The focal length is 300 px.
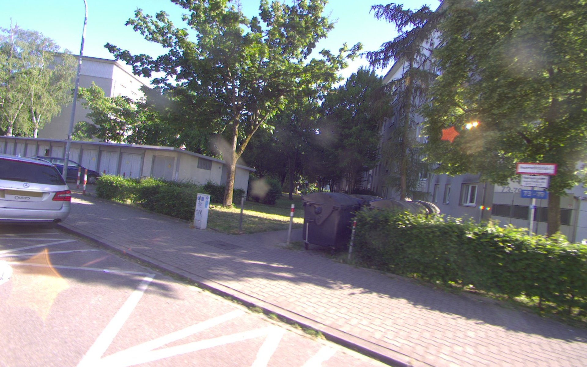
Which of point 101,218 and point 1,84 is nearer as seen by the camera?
point 101,218

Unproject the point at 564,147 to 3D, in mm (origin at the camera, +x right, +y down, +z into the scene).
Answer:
(6314, -990, 7059)

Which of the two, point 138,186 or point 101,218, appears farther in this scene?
point 138,186

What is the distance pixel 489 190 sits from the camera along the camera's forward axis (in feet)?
50.4

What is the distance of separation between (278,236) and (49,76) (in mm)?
45632

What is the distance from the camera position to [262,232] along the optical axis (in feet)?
30.5

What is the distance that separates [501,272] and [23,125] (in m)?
54.5

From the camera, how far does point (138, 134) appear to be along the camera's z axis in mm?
33910

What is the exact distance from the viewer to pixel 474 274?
5253 mm

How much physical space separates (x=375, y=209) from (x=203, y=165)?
14107mm

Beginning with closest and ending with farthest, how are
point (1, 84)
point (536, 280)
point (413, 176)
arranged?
point (536, 280) < point (413, 176) < point (1, 84)

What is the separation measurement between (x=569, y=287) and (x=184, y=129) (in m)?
14.6

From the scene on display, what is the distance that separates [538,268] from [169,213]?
952 centimetres

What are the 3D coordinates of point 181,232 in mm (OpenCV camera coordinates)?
(-2915, 1006, 7749)

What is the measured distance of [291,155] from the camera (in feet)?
129

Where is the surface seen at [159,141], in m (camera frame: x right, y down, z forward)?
(-15.87, -5.67, 35.35)

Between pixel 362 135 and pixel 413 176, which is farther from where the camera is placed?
pixel 362 135

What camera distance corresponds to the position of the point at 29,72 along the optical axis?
35092 millimetres

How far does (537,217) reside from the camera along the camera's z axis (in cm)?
1216

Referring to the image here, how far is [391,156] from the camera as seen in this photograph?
619 inches

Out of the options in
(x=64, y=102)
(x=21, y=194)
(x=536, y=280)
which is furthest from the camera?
(x=64, y=102)

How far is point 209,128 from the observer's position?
1274cm

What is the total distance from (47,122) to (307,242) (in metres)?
55.2
